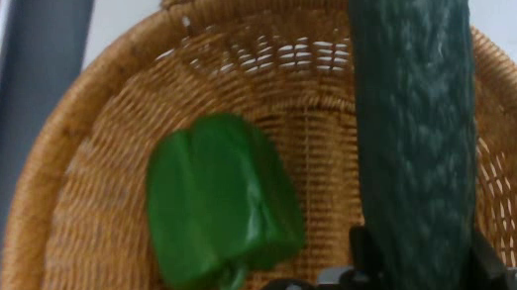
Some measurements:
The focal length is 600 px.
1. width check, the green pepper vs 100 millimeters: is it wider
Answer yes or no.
no
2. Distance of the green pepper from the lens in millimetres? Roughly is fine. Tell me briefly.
Approximately 281 millimeters.
